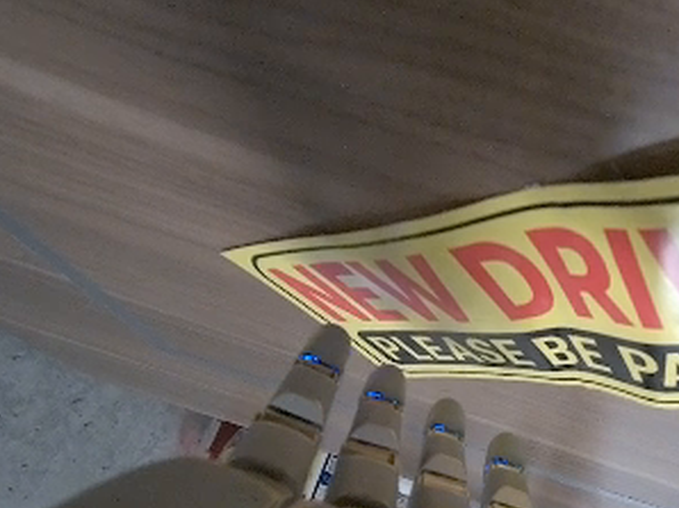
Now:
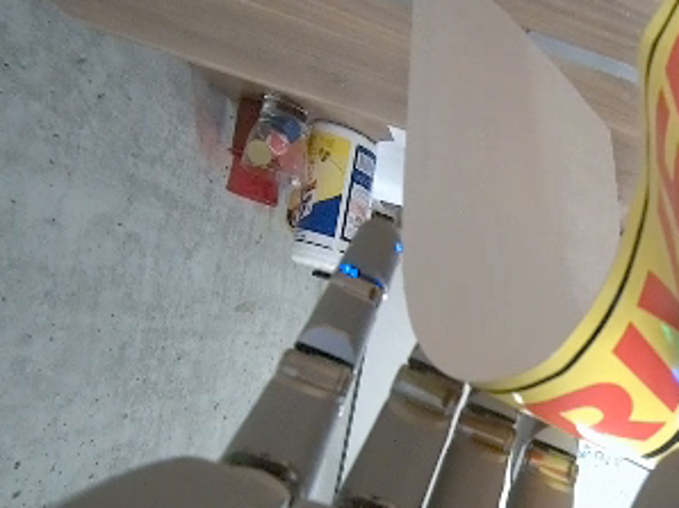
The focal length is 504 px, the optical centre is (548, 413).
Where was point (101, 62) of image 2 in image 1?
[97, 399]
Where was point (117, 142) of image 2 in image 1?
[89, 460]
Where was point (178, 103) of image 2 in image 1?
[166, 418]
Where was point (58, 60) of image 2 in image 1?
[53, 404]
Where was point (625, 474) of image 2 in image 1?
out of view
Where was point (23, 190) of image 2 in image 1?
out of view
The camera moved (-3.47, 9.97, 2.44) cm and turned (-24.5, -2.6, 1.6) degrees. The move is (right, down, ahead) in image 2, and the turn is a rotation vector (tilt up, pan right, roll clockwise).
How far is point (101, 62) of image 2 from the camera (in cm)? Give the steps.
In image 1: (97, 399)
Lens distortion: small, but non-square pixels can throw off triangulation
Estimated depth ≈ 57.0 cm
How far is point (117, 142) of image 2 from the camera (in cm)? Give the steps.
In image 1: (89, 460)
Lens distortion: small, but non-square pixels can throw off triangulation
Estimated depth ≈ 62.0 cm
